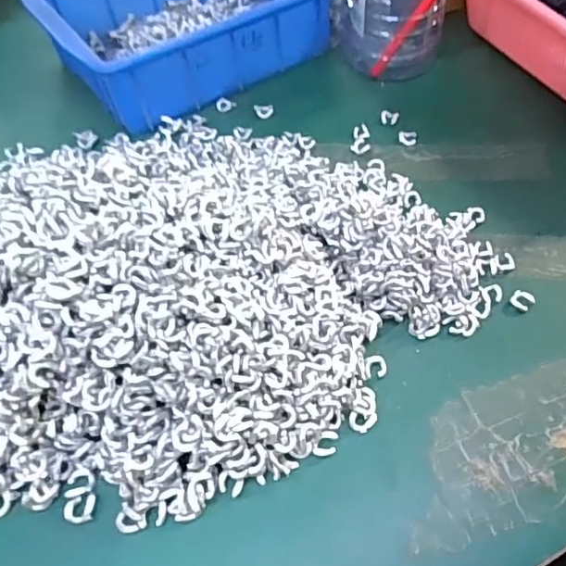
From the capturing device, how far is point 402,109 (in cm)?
50.4

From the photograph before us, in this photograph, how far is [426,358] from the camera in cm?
35.2

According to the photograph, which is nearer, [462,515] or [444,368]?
[462,515]

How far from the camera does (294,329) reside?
334 mm

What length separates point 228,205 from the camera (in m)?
0.381

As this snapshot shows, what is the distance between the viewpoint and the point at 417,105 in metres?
0.508

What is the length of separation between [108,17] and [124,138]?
0.546 feet

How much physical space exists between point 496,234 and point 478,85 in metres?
0.193

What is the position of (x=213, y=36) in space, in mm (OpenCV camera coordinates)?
(-54, -205, 483)

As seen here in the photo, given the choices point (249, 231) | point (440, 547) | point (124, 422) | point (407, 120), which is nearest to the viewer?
point (440, 547)

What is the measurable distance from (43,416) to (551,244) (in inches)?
14.37

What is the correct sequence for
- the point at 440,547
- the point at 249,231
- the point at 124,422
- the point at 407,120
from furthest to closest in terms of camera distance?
the point at 407,120, the point at 249,231, the point at 124,422, the point at 440,547

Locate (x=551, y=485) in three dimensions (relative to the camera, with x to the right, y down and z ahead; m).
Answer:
(0.157, 0.119, 0.294)

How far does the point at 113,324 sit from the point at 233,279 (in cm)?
7.2

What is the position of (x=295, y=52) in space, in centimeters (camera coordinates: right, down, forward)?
(1.5, -22.2, 54.3)

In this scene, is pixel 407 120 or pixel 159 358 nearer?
pixel 159 358

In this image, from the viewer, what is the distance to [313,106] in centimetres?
52.0

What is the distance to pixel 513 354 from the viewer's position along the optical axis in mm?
348

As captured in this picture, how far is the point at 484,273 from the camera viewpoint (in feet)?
1.263

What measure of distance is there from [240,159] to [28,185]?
0.154 m

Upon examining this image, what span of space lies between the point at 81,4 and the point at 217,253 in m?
0.363

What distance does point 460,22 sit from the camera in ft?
1.858

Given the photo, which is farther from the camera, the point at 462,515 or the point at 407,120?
the point at 407,120
